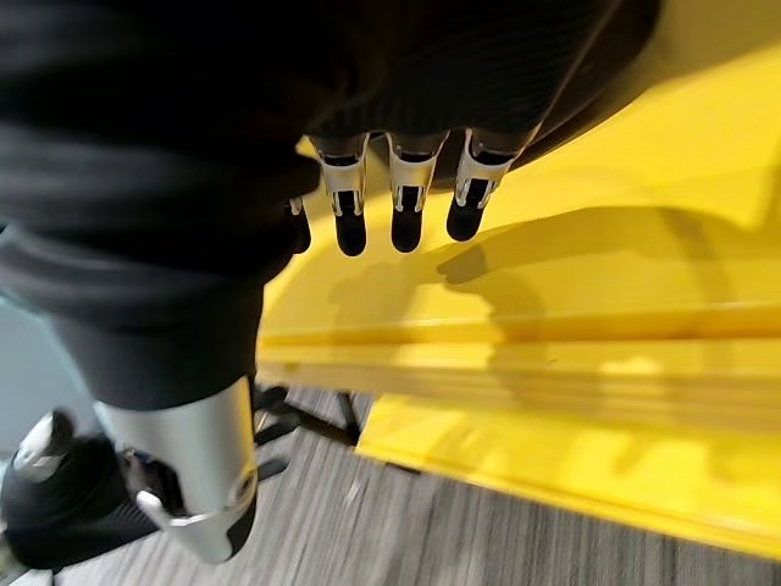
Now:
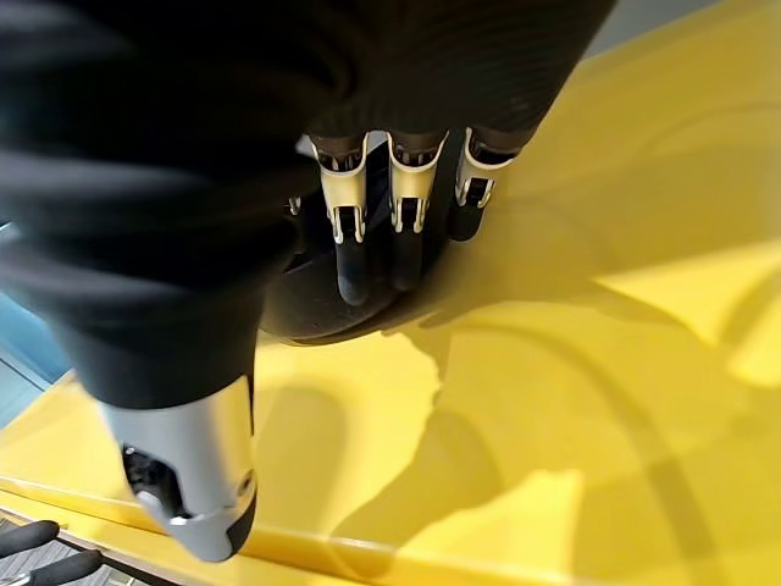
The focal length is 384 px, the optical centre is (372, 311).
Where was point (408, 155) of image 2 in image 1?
on the gripper
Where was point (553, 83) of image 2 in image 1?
on the gripper
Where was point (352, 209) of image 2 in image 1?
on the gripper
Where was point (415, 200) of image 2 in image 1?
on the gripper
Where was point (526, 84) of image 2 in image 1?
on the gripper
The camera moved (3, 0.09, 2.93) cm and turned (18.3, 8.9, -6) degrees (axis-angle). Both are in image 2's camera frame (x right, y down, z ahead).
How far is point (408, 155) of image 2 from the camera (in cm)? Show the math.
Same point in image 1: it moves with the camera, so can't triangulate
Estimated depth ≈ 11.9 cm
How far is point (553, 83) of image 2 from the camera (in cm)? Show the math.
Same point in image 1: it moves with the camera, so can't triangulate
Estimated depth ≈ 7.4 cm
